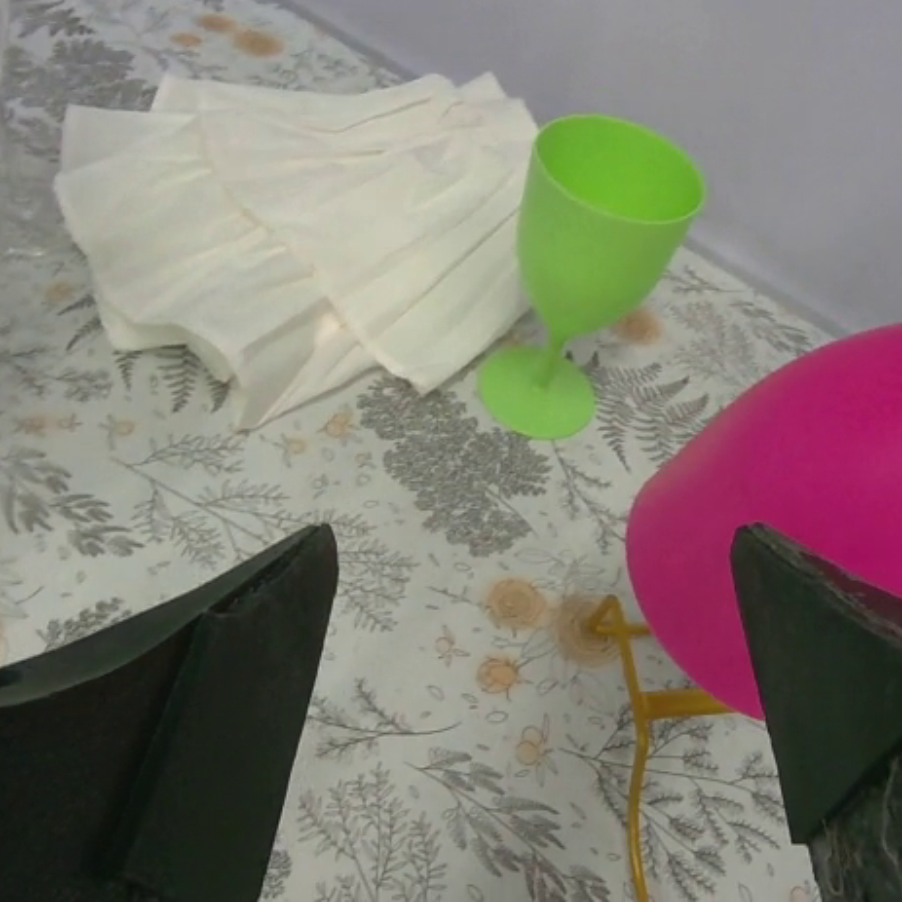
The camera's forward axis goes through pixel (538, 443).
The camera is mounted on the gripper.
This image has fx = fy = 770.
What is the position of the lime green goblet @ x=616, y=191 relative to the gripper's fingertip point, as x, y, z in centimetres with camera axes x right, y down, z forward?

4.1, -15.0, 25.0

